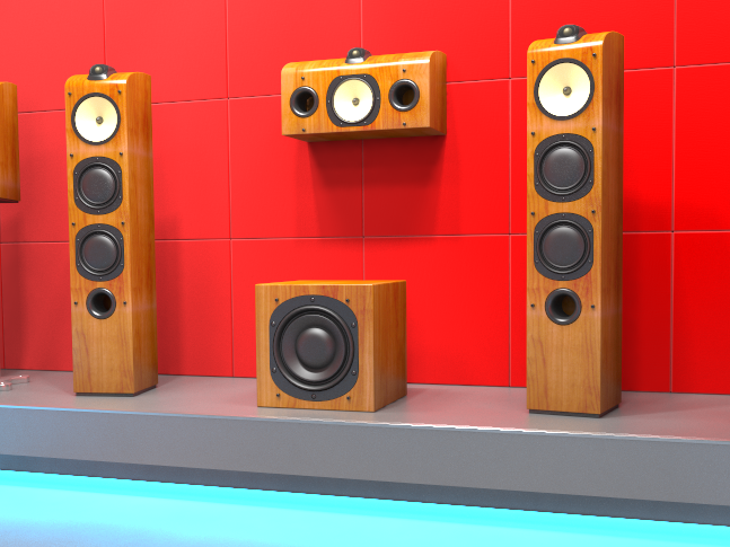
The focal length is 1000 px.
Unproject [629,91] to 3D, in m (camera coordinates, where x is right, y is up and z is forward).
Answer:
(0.81, 0.56, 3.16)

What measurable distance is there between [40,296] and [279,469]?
1608 mm

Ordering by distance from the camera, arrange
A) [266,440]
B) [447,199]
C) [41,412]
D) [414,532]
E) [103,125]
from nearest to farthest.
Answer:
[414,532] → [266,440] → [41,412] → [103,125] → [447,199]

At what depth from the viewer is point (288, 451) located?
269cm

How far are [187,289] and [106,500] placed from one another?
1028 mm

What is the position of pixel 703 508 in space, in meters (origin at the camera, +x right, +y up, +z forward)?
(0.86, -0.60, 2.56)

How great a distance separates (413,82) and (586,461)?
1.31 metres

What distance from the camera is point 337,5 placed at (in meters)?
3.44

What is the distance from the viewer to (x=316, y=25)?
3468 millimetres

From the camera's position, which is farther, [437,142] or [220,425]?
[437,142]

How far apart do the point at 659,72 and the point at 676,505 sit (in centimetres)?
133

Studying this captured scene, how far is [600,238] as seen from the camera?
2.66m

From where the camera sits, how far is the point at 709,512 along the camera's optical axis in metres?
2.55

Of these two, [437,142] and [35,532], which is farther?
[437,142]

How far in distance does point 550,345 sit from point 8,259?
224 cm

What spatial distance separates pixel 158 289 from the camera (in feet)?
12.1

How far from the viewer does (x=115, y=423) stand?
2847 millimetres

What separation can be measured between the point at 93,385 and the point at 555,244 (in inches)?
59.2

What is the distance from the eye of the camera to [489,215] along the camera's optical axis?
3300 mm

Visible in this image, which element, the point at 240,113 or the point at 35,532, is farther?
the point at 240,113

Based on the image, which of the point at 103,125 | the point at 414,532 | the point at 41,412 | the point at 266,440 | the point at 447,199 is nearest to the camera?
the point at 414,532

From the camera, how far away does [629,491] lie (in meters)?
2.42

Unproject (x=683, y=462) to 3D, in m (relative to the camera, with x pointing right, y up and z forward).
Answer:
(0.75, -0.45, 2.38)
